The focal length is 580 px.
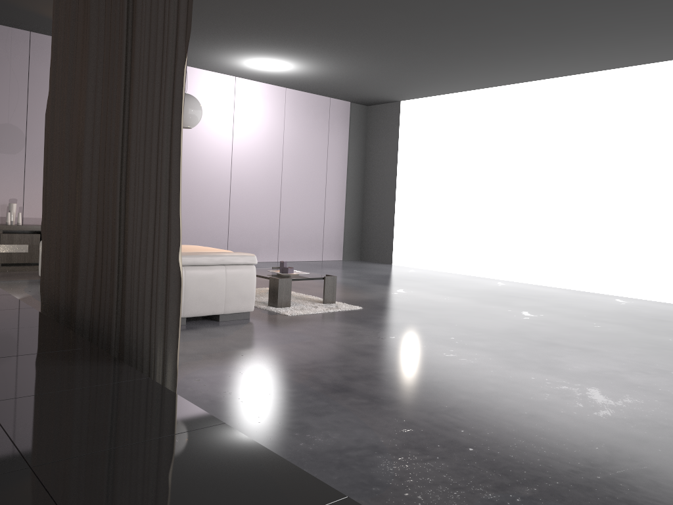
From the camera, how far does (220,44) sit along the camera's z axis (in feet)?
24.7

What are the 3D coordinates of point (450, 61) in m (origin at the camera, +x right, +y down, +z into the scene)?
(1.53, -2.17, 7.79)

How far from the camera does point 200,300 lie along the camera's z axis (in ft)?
14.5

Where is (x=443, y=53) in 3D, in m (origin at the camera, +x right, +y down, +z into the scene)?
(1.37, -2.17, 7.43)

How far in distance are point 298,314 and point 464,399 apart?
234 centimetres

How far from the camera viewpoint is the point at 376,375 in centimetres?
328

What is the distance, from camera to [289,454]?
216cm

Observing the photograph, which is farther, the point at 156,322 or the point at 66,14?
the point at 66,14

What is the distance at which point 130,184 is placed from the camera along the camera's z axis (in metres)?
2.58

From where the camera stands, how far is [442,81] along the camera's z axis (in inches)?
353

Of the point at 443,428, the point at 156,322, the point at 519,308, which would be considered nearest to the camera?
the point at 156,322

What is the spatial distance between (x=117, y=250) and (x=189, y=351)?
115cm

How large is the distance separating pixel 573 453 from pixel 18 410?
6.54 ft

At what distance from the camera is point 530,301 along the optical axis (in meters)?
6.67

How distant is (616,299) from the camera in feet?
23.8

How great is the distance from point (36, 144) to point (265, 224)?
12.2 feet

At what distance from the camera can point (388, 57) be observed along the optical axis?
775 centimetres

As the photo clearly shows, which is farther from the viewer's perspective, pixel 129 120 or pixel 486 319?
pixel 486 319

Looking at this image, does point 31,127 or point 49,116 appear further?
point 31,127

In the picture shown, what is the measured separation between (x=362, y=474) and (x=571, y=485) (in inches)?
28.6

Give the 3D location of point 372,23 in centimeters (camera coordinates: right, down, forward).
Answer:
(39, -220, 639)

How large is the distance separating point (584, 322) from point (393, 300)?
1.89 m

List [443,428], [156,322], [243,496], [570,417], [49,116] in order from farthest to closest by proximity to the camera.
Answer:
[49,116], [570,417], [443,428], [156,322], [243,496]
